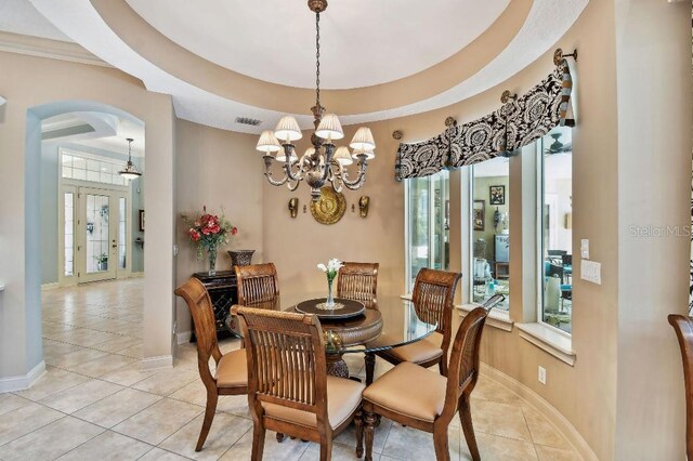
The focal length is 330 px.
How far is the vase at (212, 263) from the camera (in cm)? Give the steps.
Opposite edges: (212, 247), (212, 276)
Actual size: about 35.0 cm
Size in pixels = 276 - 247 = 29 px
Distance from the camera = focal length * actual size / size in pixels = 330 * 35.0 / 29 = 398.3 cm
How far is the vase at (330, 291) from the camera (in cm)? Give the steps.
Opposite edges: (330, 277), (330, 309)
Actual size: about 24.1 cm
Size in pixels = 309 - 277 = 32 px
Distance from the camera = focal length * actual size / size in pixels = 330 * 24.1 / 32 = 248.5 cm
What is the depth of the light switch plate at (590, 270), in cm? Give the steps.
Opposite edges: (590, 260), (590, 282)
Actual size: about 12.9 cm
Size in pixels = 282 - 260 = 22 px
Distance from the camera = focal length * actual size / size in pixels = 330 * 12.9 / 22 = 193.5 cm
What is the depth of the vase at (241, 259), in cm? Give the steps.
Opposite edges: (227, 253), (255, 251)
Actual size: about 35.2 cm
Size in pixels = sqrt((255 - 227)^2 + (253 - 251)^2) = 28 px
Distance from the camera = focal length * actual size / size in pixels = 330 * 35.2 / 28 = 414.9 cm
